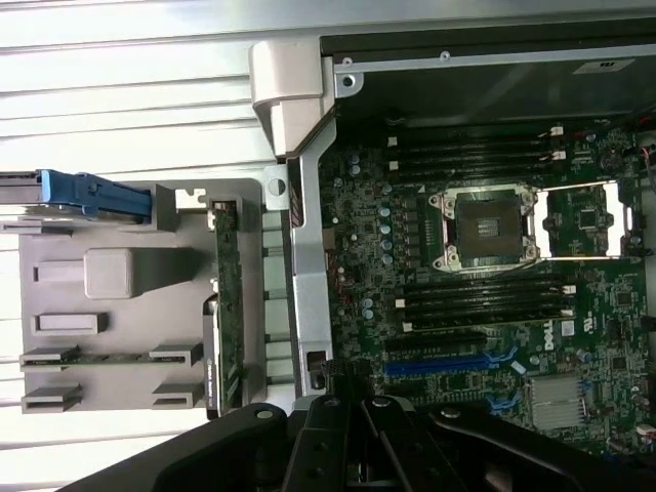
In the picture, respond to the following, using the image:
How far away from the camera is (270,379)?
37.4 centimetres

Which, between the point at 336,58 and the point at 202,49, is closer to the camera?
the point at 336,58

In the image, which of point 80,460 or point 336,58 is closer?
point 336,58

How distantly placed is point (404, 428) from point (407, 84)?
199 millimetres

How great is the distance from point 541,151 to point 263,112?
26.0 centimetres

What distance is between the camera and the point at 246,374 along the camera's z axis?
1.122ft

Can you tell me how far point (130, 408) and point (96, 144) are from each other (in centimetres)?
24.5

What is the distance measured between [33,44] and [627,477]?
19.42 inches

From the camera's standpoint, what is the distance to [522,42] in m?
0.205

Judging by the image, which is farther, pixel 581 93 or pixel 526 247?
pixel 526 247

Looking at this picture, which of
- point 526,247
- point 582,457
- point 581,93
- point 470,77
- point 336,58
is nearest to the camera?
point 582,457

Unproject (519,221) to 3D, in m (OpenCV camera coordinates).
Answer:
(0.170, -0.026, 0.354)

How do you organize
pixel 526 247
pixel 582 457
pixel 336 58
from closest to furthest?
pixel 582 457 < pixel 336 58 < pixel 526 247

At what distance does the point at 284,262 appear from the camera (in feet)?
1.169

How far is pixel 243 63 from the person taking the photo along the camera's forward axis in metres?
0.368

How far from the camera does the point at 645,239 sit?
36.3 cm

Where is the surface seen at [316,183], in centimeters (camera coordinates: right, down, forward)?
(-0.6, -3.6, 21.8)

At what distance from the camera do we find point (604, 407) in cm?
36.3

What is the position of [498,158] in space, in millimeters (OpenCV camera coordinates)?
(151, -81, 353)

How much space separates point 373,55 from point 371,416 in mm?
173

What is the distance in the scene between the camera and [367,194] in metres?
0.352

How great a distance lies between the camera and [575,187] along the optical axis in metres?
0.354
